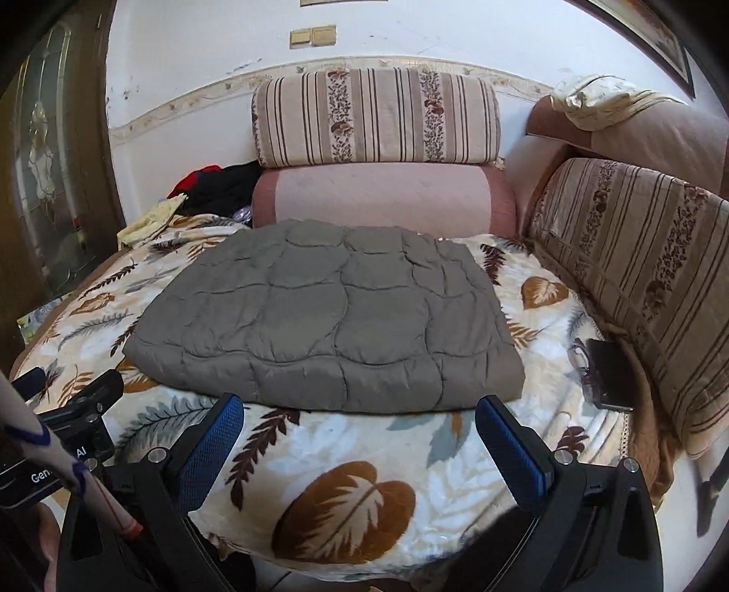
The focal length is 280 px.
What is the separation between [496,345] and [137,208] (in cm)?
162.0

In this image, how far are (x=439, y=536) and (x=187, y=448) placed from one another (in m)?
0.25

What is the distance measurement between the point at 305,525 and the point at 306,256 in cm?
33.6

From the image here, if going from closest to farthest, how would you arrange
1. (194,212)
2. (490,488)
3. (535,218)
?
(490,488), (535,218), (194,212)

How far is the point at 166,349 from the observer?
28.9 centimetres

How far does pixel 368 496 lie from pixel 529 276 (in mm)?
568

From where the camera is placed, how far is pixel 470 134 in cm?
73.2

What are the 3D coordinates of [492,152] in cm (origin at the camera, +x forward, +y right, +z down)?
(75.7, 40.9, -46.8)

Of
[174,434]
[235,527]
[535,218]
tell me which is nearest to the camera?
[235,527]

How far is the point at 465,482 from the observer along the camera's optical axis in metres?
0.23

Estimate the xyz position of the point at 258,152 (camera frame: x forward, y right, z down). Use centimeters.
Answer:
(75.9, -32.9, -45.6)

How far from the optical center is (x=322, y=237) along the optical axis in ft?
1.43

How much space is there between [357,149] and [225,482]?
839mm

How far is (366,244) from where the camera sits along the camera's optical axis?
436mm

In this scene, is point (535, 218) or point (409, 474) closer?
point (409, 474)

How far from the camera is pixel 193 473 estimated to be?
0.204 ft

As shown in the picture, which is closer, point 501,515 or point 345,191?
point 501,515

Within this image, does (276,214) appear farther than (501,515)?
Yes

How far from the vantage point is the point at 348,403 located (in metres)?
0.29

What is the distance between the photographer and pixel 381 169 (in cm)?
77.1

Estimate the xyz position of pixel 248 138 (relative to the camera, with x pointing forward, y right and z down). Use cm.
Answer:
(91.9, -45.2, -63.1)

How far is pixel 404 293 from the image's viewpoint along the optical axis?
1.134ft

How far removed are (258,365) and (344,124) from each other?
73.3 centimetres
